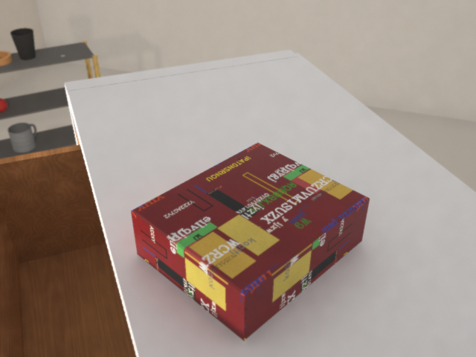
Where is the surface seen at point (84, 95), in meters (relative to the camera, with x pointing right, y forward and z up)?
(-0.117, 0.394, 0.063)

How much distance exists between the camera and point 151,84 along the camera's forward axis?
41.1 cm

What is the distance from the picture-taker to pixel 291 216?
0.231 meters

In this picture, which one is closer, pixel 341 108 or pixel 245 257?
pixel 245 257

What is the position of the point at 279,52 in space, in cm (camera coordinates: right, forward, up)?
(3.7, 46.5, 11.3)

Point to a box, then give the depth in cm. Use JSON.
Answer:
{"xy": [249, 234], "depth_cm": 22.1}

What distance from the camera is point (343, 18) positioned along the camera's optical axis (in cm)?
343.5

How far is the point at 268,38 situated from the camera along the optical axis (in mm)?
3675

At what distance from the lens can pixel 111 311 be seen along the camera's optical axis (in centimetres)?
40.5

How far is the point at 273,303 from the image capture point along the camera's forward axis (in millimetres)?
215

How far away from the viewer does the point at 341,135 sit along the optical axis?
0.346 metres

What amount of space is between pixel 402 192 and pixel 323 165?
0.050 meters

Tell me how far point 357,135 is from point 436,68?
3385mm

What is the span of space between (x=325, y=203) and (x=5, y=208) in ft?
0.939

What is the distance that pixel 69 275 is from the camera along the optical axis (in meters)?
0.436

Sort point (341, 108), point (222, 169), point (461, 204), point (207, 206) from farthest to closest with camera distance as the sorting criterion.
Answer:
1. point (341, 108)
2. point (461, 204)
3. point (222, 169)
4. point (207, 206)

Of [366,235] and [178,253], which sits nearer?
[178,253]

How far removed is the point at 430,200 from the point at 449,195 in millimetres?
13
